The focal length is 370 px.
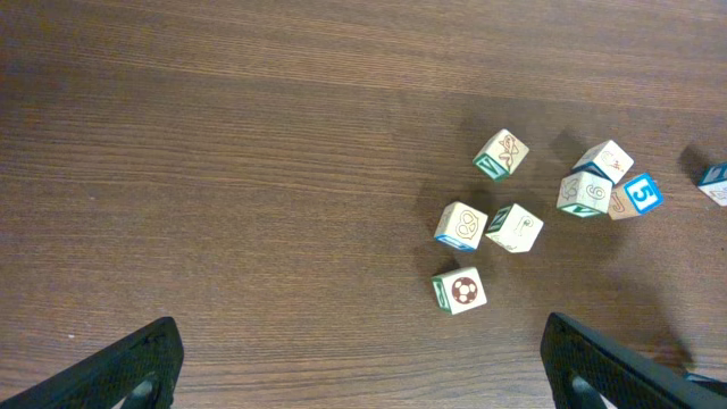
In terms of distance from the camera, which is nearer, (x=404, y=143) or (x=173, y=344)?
(x=173, y=344)

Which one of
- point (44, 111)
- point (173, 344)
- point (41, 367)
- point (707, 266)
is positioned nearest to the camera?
point (173, 344)

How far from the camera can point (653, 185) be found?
0.333 metres

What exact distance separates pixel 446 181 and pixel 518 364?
6.76 inches

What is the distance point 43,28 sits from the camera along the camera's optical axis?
12.78 inches

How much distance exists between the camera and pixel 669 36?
1.337ft

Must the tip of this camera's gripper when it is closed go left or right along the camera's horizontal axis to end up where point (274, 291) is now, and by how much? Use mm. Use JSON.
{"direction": "left", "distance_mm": 74}

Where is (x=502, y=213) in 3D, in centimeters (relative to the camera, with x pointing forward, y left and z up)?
(32.7, -12.2, -0.7)

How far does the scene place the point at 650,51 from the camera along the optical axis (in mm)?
401

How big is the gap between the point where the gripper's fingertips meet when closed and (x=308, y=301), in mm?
221

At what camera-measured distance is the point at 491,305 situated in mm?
325

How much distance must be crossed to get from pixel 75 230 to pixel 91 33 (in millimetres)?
179

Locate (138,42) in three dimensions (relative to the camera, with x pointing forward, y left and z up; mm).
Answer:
(333, 207, 148)

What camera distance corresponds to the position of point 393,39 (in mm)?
365

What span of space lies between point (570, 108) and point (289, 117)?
11.13 inches

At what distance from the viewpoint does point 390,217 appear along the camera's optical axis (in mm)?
329

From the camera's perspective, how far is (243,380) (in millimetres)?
289

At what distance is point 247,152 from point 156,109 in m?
0.089

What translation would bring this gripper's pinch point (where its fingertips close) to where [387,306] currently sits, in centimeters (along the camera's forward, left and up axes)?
(21.8, -2.1, -5.2)

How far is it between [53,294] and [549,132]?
0.457 metres

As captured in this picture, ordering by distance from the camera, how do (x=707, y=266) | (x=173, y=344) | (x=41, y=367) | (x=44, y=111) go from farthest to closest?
(x=707, y=266), (x=44, y=111), (x=41, y=367), (x=173, y=344)

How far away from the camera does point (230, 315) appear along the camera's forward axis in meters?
0.297

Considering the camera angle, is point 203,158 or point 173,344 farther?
point 203,158

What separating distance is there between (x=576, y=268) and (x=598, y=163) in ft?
0.323

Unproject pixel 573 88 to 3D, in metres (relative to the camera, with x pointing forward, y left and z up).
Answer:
(0.379, -0.216, 0.122)

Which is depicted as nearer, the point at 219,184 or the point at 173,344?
the point at 173,344

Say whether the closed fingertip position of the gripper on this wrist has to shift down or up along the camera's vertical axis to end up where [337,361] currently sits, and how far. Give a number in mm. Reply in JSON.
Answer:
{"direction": "down", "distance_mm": 94}
